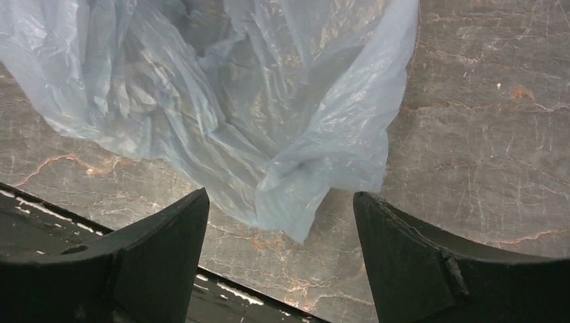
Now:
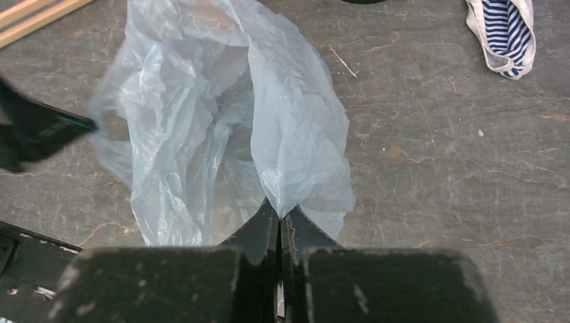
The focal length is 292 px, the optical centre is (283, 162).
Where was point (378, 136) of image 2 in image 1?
[492, 65]
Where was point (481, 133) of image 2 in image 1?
out of view
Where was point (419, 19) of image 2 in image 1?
out of view
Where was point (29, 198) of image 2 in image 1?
out of view
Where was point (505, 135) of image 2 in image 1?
out of view
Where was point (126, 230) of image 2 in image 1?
[90, 170]
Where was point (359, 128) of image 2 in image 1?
[464, 48]
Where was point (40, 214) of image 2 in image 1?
out of view
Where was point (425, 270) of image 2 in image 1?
on the gripper
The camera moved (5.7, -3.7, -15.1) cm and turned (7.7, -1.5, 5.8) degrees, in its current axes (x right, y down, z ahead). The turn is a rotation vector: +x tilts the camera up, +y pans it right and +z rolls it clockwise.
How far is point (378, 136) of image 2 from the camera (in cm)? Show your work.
Match in image 1: (492, 65)
Lens distortion: small
Without the rotation = (492, 65) rotated by (-7.7, 1.5, -5.8) degrees = (486, 85)
Disparity in x = 486 - 378 = 108 px
Pixels from centre = 486 - 283 = 203 px
Depth = (focal length · move right - pixels from centre · move ahead) / disparity = (292 · 5.7 - 203 · (-15.1)) / 108 = (1664.4 - (-3065.3)) / 108 = 4729.7 / 108 = 43.8 cm
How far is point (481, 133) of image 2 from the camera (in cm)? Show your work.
Match in image 1: out of view, so can't triangulate
Depth by eye ≈ 42.2 cm
